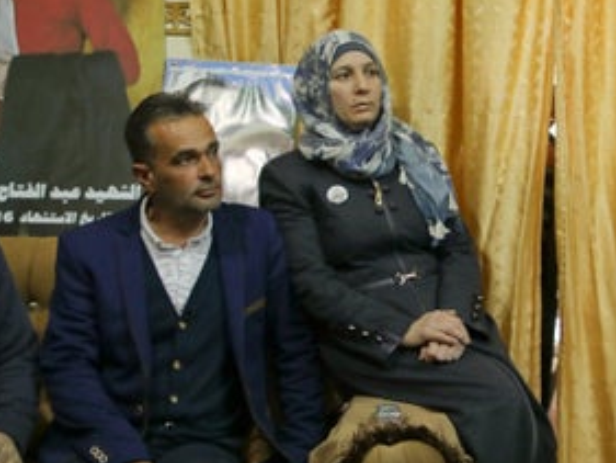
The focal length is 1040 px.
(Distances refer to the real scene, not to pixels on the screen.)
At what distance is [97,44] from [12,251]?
29.3 inches

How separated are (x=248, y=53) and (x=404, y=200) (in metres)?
0.70

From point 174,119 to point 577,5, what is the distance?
3.81 feet

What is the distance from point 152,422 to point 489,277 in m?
1.00

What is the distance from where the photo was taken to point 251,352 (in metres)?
2.25

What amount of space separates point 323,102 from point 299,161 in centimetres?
15

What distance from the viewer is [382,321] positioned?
2289 millimetres

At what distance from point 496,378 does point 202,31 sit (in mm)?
1341

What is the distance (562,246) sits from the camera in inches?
109

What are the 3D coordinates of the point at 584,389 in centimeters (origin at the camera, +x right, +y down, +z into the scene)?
(74, 42, 272)

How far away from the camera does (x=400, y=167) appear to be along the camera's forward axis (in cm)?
256

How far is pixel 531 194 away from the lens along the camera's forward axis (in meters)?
2.74

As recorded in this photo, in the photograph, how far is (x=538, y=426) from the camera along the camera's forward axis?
2147mm

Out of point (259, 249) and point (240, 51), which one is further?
point (240, 51)

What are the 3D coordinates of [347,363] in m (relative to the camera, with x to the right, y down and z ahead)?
(0.09, 0.29, 2.33)

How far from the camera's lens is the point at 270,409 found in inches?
92.5

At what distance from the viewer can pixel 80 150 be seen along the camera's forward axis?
9.73ft

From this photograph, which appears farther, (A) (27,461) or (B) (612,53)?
(B) (612,53)

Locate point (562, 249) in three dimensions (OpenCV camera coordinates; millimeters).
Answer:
(686, 45, 2768)

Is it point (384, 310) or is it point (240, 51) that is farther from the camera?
point (240, 51)

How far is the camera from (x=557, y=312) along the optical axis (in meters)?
2.81
